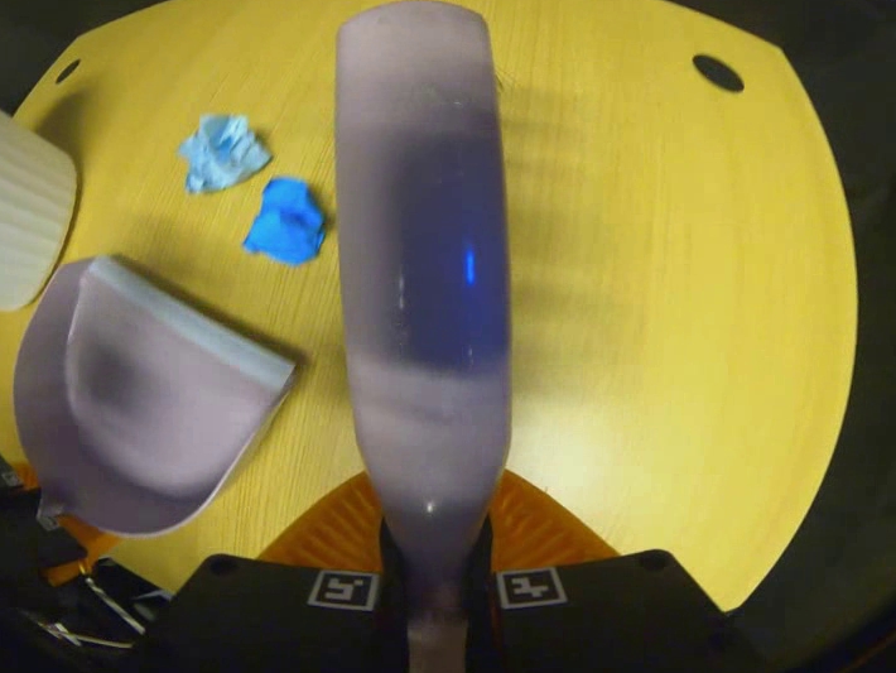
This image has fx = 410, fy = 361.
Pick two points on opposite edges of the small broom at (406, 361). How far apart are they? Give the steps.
Physical size ≈ 3.6 cm
Opposite edges: (347, 364), (508, 357)
Size in the image = √((508 − 347)² + (364 − 357)²) = 161 px
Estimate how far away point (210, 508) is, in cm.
22.6
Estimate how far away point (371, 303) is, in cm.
8.5
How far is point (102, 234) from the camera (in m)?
0.255
